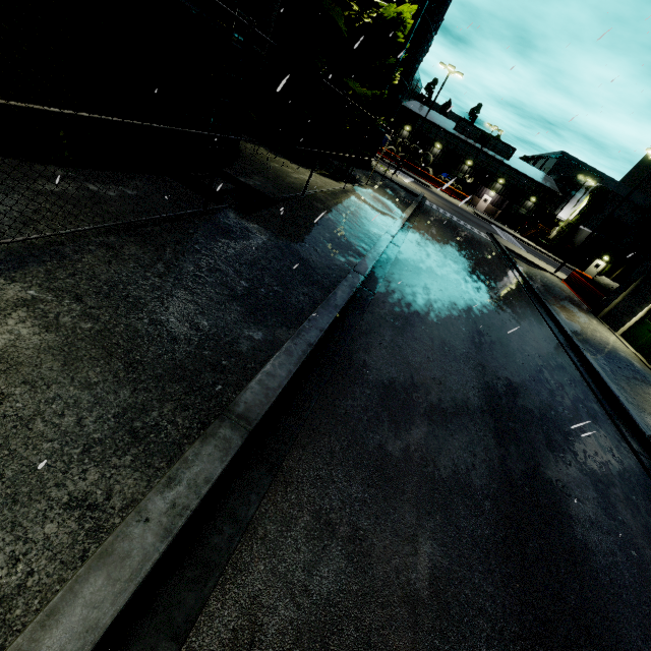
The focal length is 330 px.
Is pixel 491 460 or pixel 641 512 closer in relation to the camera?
pixel 491 460

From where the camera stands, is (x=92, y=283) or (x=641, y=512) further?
(x=641, y=512)

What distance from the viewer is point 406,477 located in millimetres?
3752

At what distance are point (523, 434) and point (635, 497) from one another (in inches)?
88.3

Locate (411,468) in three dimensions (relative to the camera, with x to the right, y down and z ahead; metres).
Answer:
(1.03, 1.71, 3.89)

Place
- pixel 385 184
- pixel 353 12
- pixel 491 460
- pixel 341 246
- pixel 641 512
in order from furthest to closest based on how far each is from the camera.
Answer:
pixel 385 184 > pixel 353 12 > pixel 341 246 > pixel 641 512 > pixel 491 460

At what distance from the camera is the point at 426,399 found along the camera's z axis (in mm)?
5160

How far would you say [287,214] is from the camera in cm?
898

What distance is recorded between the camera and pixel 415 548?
3127 mm

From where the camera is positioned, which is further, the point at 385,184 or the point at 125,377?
the point at 385,184

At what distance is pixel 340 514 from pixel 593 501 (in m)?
4.53

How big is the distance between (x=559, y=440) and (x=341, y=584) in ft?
17.8

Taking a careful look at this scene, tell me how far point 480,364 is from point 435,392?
2.28 m

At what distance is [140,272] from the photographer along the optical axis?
14.4 ft

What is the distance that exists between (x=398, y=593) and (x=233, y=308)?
392 centimetres

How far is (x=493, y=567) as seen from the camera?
3.35 meters

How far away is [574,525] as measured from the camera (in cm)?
439

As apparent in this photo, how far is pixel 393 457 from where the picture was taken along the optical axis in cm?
390

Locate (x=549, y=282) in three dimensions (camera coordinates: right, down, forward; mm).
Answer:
(16085, -3100, 23344)

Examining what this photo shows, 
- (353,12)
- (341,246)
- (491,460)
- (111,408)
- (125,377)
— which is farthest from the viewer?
(353,12)

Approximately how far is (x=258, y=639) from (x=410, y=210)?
63.5 feet

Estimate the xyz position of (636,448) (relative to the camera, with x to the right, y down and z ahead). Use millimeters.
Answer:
(6825, 2692, 7148)

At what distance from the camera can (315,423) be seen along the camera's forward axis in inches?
149
